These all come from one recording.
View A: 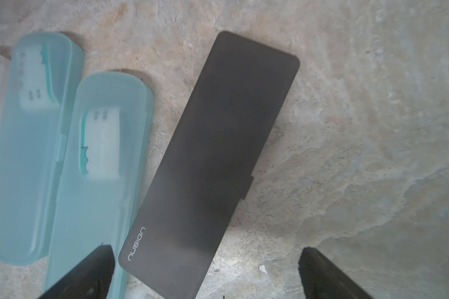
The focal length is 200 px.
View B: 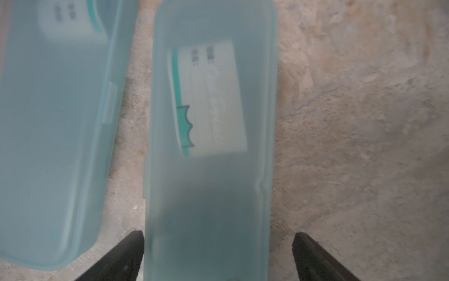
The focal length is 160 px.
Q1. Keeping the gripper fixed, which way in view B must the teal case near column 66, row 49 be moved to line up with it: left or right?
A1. right

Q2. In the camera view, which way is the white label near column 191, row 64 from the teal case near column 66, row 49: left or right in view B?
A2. right

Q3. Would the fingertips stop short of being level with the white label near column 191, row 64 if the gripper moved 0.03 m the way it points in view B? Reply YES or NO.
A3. YES

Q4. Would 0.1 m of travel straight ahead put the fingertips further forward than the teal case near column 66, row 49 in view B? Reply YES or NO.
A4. YES

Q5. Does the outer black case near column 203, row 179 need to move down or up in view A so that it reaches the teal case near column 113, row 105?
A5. up

